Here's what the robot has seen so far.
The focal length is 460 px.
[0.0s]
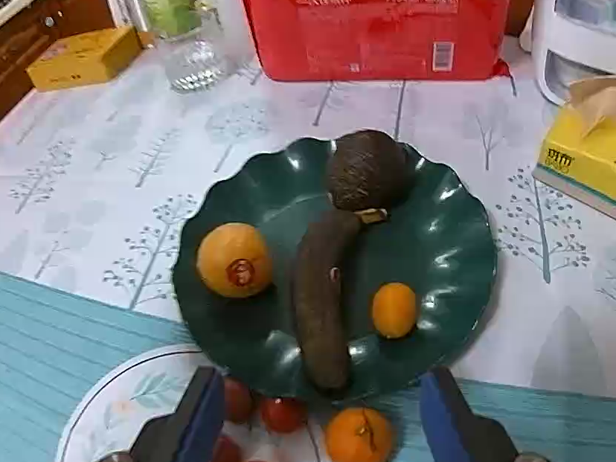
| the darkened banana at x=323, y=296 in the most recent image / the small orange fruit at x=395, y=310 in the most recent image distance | 4.7 centimeters |
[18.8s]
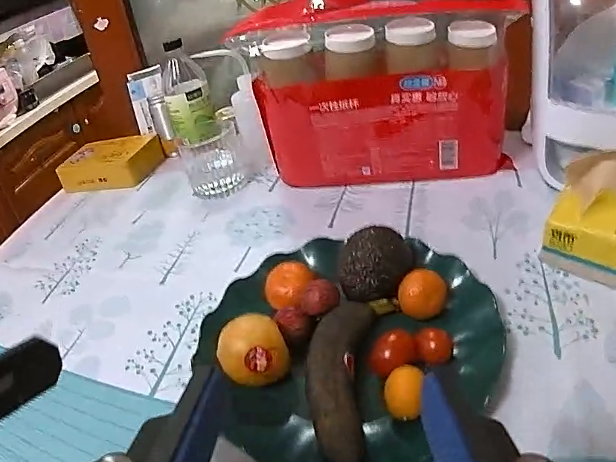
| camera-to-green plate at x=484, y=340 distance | 32.2 centimeters |
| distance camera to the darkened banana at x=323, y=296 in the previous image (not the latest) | 29.3 centimeters |
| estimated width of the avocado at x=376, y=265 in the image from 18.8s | 5.6 centimeters |
